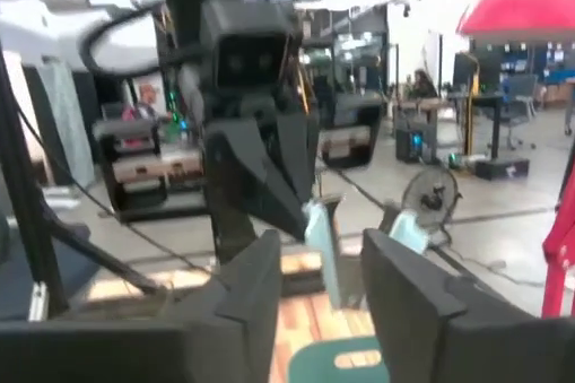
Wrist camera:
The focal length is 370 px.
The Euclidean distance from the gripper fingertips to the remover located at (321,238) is 5.3 centimeters.
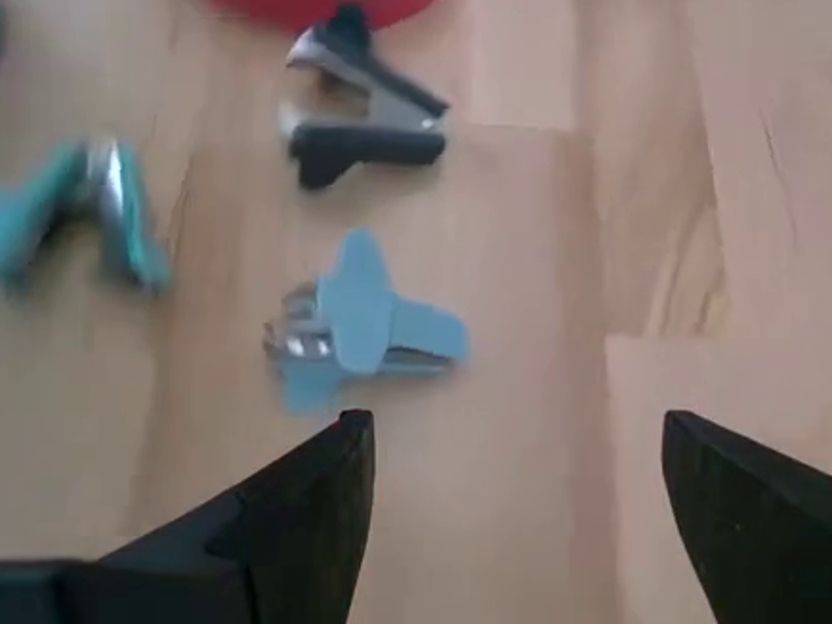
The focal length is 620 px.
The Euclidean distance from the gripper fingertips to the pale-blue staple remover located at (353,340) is 5.6 centimeters.
